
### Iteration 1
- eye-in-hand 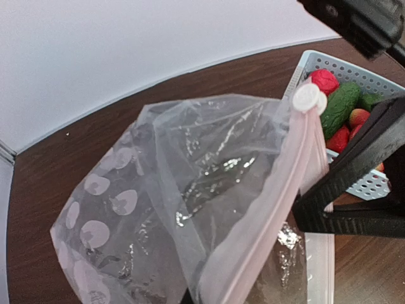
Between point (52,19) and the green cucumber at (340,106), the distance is 51.5 centimetres.
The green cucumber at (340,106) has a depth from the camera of 25.5 centimetres.
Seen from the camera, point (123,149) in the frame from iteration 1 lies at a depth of 36.3 centimetres.

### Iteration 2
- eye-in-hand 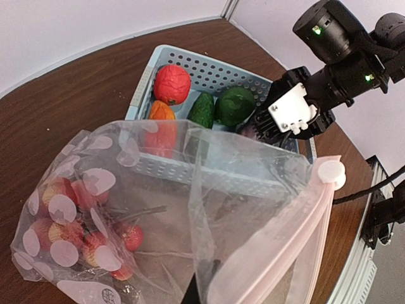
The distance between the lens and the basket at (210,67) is 35.3 centimetres.

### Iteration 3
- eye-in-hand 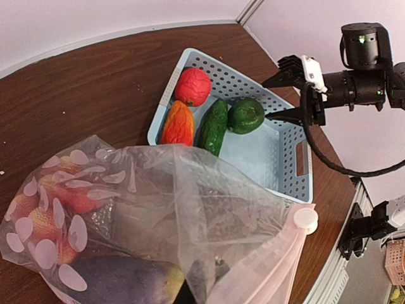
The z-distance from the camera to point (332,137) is 63.7 centimetres.
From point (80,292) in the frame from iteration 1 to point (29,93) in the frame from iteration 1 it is 42.9 centimetres.

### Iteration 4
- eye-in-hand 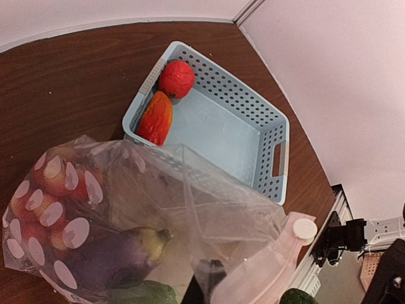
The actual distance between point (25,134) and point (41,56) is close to 15.6 centimetres.
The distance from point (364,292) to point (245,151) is 84.6 centimetres.
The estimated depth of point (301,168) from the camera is 56.5 centimetres.

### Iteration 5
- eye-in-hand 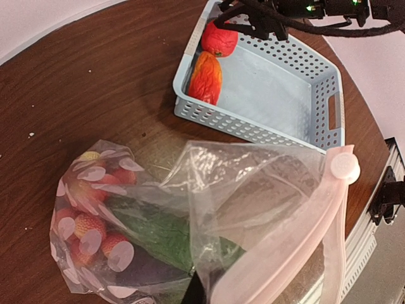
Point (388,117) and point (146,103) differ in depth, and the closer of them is point (146,103).
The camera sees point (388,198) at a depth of 43.2 centimetres.
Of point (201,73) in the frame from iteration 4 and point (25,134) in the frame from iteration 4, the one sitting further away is point (201,73) in the frame from iteration 4.
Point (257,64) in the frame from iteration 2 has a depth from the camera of 53.3 centimetres.
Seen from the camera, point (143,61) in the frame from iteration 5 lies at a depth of 32.4 centimetres.
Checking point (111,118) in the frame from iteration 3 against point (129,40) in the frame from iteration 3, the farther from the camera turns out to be point (129,40) in the frame from iteration 3.
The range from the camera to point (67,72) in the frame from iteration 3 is 30.5 centimetres.
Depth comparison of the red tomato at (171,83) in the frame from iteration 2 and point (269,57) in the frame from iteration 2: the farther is point (269,57) in the frame from iteration 2.
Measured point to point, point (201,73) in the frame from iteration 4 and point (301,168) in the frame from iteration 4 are 37.9 centimetres apart.
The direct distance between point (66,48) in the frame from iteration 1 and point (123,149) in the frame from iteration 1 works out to 24.8 centimetres.
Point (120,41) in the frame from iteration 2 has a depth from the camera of 41.0 centimetres.
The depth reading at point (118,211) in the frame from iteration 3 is 23.5 centimetres.
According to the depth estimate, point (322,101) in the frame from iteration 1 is 8.6 centimetres from the camera.
